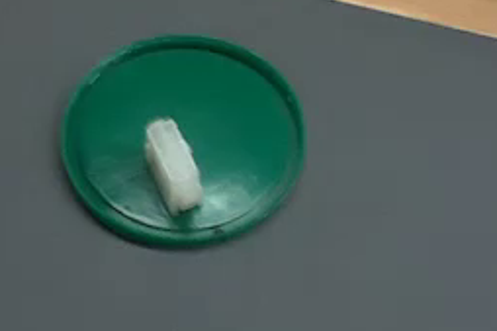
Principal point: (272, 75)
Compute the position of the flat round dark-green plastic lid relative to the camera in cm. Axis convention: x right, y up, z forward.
(-1.1, -0.5, 45.2)
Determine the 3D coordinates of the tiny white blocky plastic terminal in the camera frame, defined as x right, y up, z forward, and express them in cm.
(-3.5, -3.0, 40.6)
